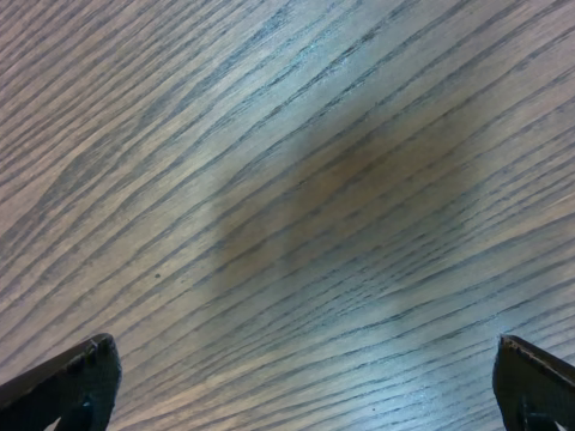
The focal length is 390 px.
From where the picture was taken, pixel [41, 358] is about 20.2 cm away.
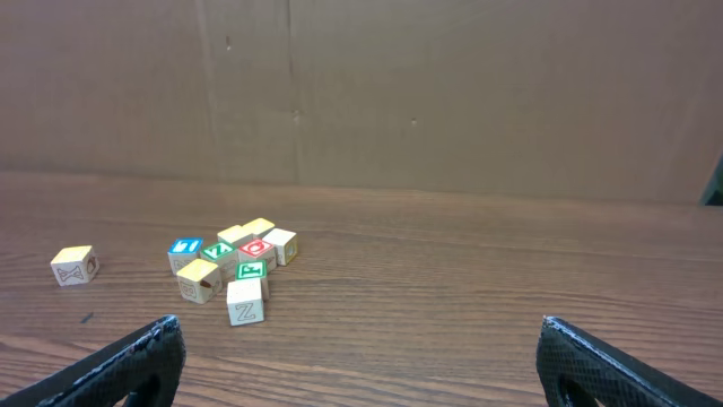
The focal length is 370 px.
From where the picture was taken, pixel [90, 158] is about 69.0 cm away.
